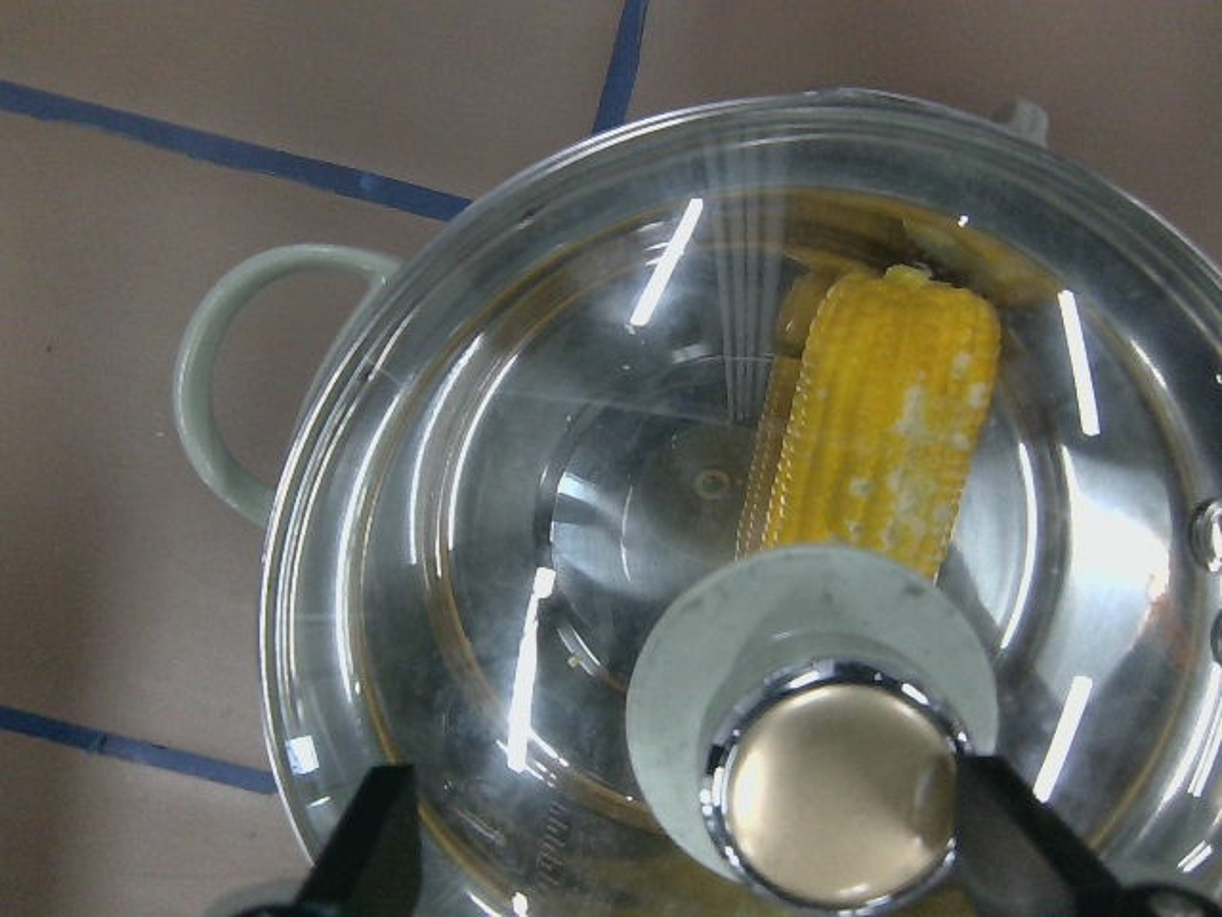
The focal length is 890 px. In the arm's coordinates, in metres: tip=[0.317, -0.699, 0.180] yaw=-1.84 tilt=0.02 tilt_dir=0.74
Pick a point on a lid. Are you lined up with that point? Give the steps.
Lid: pixel (516, 476)
Spot straight below the gripper: (679, 773)
Gap right in the picture ≈ -0.044 m
Gap up in the picture ≈ 0.041 m
Picture right, in the arm's axes = (cos(yaw), sin(yaw)) = (cos(-1.84), sin(-1.84)) = (-0.266, -0.964)
Picture up, in the arm's axes = (-sin(yaw), cos(yaw)) = (0.964, -0.266)
Move = gap right × picture right + gap up × picture up = -0.044 × (-0.266, -0.964) + 0.041 × (0.964, -0.266) = (0.051, 0.032) m
Goal = tip + move = (0.317, -0.699) + (0.051, 0.032) = (0.368, -0.667) m
Distance to move = √(0.051² + 0.032²) = 0.060 m
Lined up (within 0.02 m)? 0.060 ≥ 0.02, so no
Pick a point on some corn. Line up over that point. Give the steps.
Corn: pixel (898, 373)
Spot straight below the gripper: (679, 773)
Gap right in the picture ≈ 0.061 m
Gap up in the picture ≈ 0.071 m
Picture right, in the arm's axes = (cos(yaw), sin(yaw)) = (cos(-1.84), sin(-1.84)) = (-0.266, -0.964)
Picture up, in the arm's axes = (-sin(yaw), cos(yaw)) = (0.964, -0.266)
Move = gap right × picture right + gap up × picture up = 0.061 × (-0.266, -0.964) + 0.071 × (0.964, -0.266) = (0.052, -0.078) m
Goal = tip + move = (0.317, -0.699) + (0.052, -0.078) = (0.369, -0.777) m
Distance to move = √(0.052² + (-0.078)²) = 0.094 m
Lined up before moving (within 0.02 m)? 0.094 ≥ 0.02, so no
